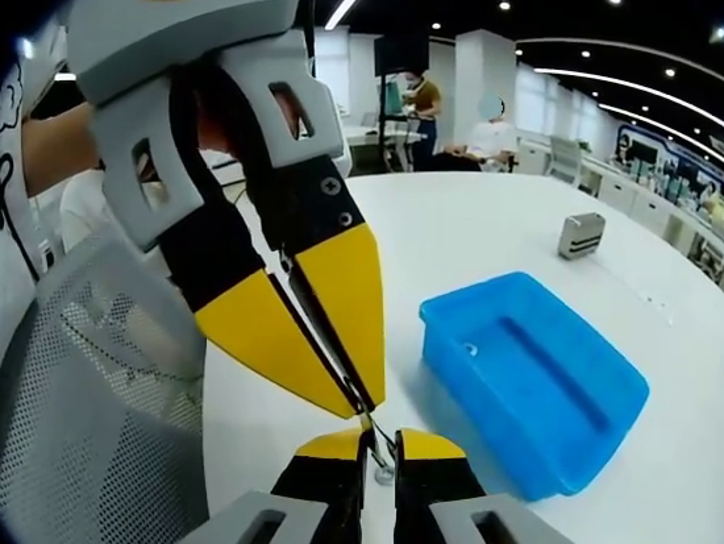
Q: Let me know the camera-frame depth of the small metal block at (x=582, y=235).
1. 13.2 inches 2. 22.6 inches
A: 1.
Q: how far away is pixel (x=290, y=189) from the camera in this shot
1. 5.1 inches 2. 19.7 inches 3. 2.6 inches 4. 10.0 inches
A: 3.
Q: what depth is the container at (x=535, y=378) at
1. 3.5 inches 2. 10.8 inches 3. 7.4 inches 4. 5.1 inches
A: 3.
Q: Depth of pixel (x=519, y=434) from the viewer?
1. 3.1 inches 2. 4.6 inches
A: 2.
